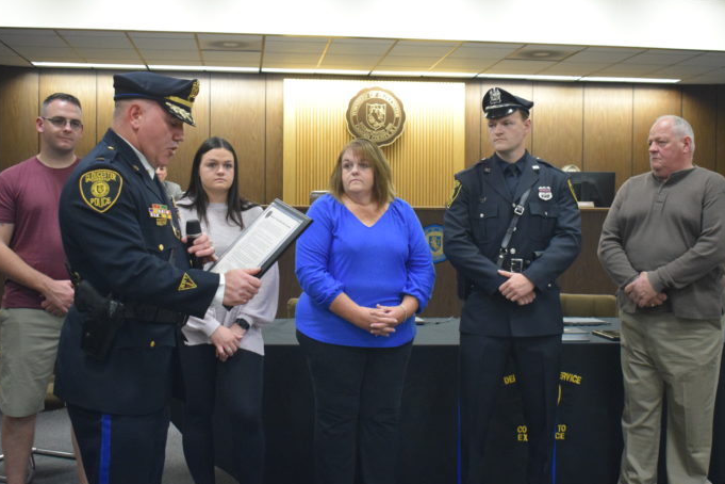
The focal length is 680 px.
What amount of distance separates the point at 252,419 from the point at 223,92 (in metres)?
7.27

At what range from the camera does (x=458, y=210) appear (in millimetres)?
2943

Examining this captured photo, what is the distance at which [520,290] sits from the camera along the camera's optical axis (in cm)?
271

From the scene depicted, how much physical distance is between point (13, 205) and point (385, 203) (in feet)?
5.03

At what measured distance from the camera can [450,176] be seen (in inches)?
375

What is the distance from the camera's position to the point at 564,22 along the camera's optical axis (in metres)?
7.68

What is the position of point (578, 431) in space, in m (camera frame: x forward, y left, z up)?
(3.16, -1.01, -0.88)

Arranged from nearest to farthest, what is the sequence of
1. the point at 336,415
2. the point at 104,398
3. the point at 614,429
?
the point at 104,398 < the point at 336,415 < the point at 614,429

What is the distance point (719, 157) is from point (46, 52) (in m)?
9.23

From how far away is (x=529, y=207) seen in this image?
2855mm

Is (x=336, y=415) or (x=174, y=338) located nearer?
(x=174, y=338)

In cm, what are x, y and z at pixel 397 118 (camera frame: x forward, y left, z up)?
(924, -48, 166)

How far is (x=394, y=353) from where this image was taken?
2.73 meters

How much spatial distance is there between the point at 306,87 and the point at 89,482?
7.98 m

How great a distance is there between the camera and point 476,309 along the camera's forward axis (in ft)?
9.33

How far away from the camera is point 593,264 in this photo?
5.55 meters

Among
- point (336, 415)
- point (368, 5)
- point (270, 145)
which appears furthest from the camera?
point (270, 145)

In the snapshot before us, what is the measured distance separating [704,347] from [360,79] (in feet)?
23.1

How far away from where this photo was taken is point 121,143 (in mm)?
1750

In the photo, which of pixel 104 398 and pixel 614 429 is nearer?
pixel 104 398

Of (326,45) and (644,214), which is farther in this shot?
(326,45)

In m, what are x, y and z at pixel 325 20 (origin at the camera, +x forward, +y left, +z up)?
(7.38, 0.40, 2.38)

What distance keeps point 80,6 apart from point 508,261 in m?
6.00
